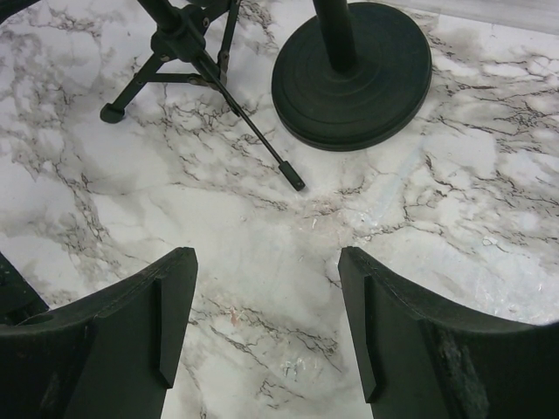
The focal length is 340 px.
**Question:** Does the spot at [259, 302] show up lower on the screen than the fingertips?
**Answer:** Yes.

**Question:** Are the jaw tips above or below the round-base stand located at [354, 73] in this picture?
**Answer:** In the picture, the jaw tips are below the round-base stand located at [354, 73].

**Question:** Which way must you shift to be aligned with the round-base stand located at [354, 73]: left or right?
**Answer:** Confirmed: right.

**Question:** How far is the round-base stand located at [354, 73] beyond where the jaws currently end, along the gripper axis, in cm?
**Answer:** It's 13.1 centimeters.

